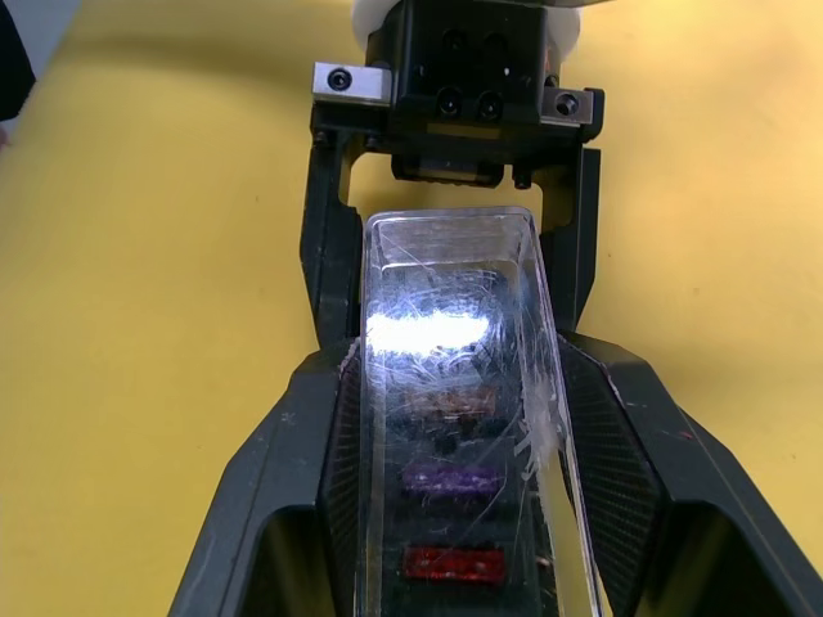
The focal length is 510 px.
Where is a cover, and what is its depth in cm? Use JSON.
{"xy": [449, 386], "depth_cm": 9.2}
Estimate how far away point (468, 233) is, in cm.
10.6
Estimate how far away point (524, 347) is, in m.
0.10
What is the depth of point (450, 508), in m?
0.08
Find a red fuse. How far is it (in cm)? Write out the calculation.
Location: (452, 561)
Opposite edges: (404, 562), (504, 567)
Apparent span = sqrt((504 - 404)^2 + (567 - 562)^2) = 100 px
Physical span: about 1.6 cm
Depth = focal length * physical span / apparent span = 510 * 1.6 / 100 = 8.2 cm
